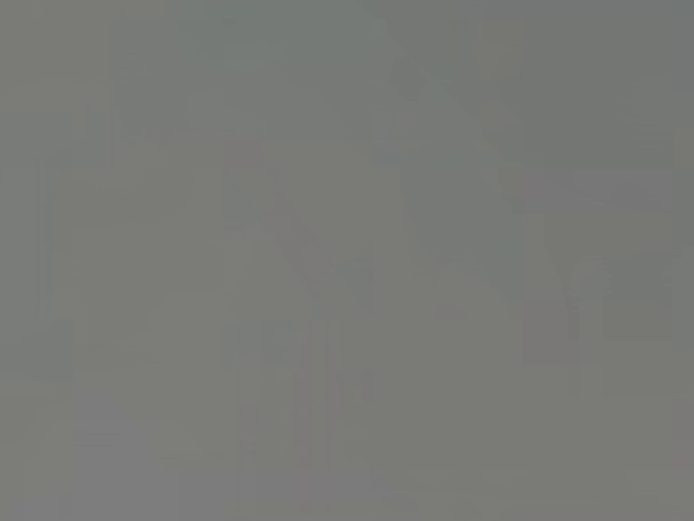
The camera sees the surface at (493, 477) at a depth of 31.0 cm.
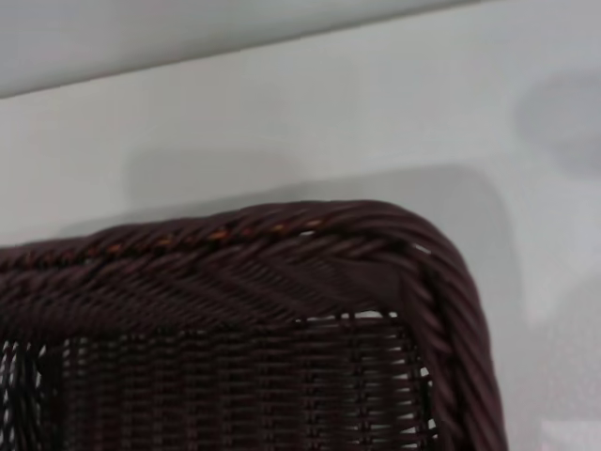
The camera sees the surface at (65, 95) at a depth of 43.3 cm.
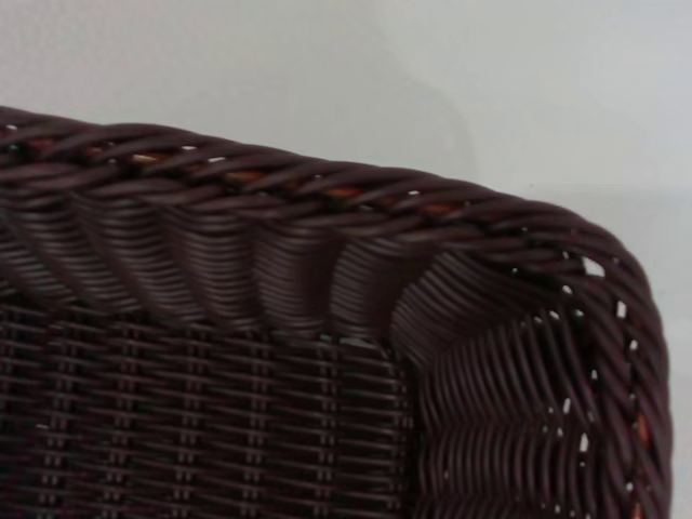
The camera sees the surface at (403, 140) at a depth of 28.4 cm.
